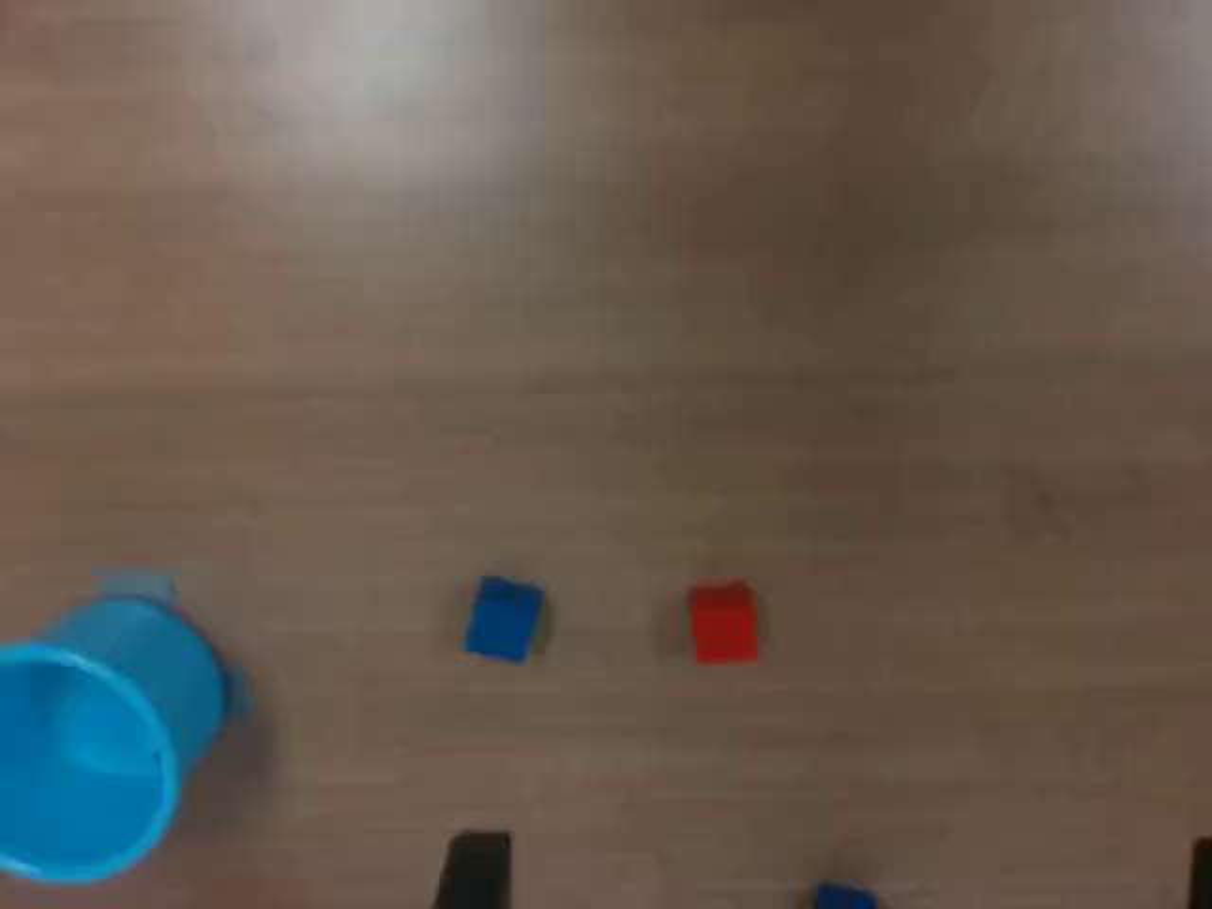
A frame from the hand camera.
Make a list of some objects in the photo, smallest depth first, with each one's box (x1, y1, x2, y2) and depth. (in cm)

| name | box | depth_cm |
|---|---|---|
| red cube | [689, 581, 759, 665] | 46.4 |
| blue cube | [464, 576, 545, 663] | 46.9 |
| blue cup | [0, 597, 225, 882] | 50.7 |

